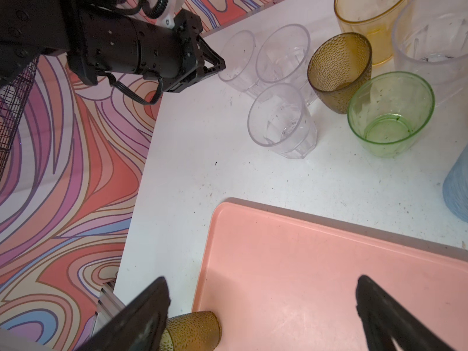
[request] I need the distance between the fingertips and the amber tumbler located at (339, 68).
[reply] Right now, the amber tumbler located at (339, 68) is 29.2 centimetres from the gripper tips.
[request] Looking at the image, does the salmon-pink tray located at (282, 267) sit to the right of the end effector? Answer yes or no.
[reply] yes
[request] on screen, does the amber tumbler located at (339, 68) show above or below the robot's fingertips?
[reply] The amber tumbler located at (339, 68) appears above the robot's fingertips in the 2D image.
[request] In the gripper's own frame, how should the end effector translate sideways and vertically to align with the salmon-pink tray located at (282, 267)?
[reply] Aligning the claw with the salmon-pink tray located at (282, 267) in the tool frame takes 3.9 centimetres to the right and 16.2 centimetres down.
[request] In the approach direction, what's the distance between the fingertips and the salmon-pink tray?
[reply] The gripper's remaining advance to be level with the salmon-pink tray is 14.4 centimetres.
